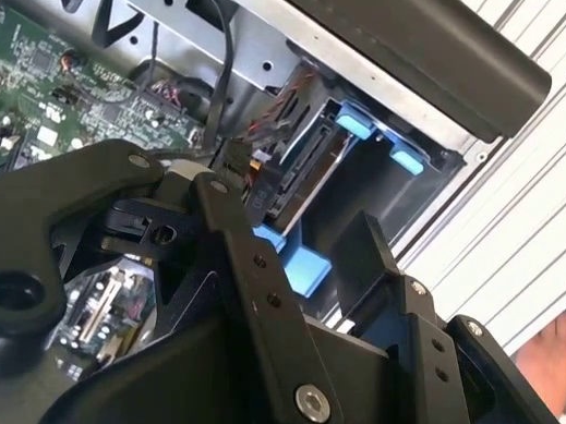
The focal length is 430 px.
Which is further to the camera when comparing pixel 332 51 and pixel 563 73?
pixel 563 73

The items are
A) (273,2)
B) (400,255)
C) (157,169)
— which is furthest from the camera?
(400,255)

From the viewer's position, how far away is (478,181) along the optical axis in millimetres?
380

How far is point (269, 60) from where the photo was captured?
0.782 ft

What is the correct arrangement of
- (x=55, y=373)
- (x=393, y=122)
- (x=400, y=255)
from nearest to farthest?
(x=55, y=373) → (x=393, y=122) → (x=400, y=255)

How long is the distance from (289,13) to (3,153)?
26.9 cm

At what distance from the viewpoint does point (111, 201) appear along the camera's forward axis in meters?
0.093

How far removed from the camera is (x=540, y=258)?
0.414 m

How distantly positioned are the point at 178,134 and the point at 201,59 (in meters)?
0.059

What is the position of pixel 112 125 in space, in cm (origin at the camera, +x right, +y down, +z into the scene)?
(-13.2, -6.7, 33.3)

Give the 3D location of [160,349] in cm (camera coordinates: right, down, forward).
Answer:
(-2.0, 2.2, 6.9)

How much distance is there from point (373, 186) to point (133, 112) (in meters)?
0.189

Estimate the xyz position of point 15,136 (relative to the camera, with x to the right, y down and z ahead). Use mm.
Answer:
(-205, -58, 329)

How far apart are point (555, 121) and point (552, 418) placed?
0.335 meters

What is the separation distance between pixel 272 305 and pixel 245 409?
19mm

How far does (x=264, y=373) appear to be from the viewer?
66mm

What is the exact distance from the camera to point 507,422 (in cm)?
9.2

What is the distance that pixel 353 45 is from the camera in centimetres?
16.9

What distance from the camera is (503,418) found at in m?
0.093

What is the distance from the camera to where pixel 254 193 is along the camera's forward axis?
0.220 m

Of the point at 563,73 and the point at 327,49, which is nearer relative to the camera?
the point at 327,49

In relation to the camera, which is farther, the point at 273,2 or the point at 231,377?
the point at 273,2

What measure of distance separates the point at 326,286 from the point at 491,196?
0.219 m
